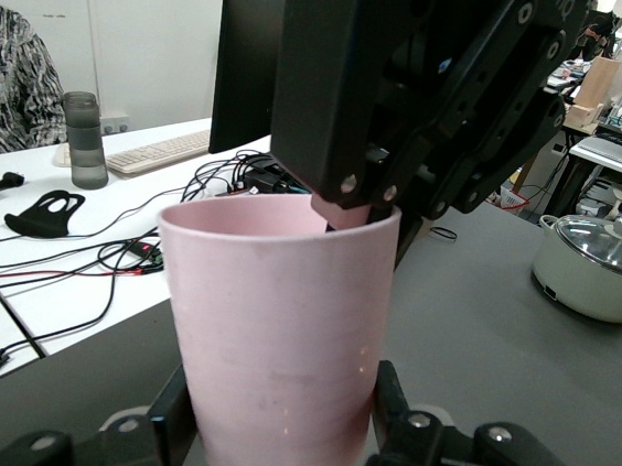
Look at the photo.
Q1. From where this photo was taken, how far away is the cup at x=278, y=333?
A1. Around 9.7cm.

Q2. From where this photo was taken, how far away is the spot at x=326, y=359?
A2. Around 10.4cm.

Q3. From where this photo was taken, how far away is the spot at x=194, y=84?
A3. Around 258.5cm.

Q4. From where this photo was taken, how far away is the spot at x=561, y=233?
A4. Around 91.7cm.

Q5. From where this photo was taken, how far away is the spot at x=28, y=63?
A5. Around 136.7cm.

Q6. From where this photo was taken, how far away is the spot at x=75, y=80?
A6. Around 207.9cm.

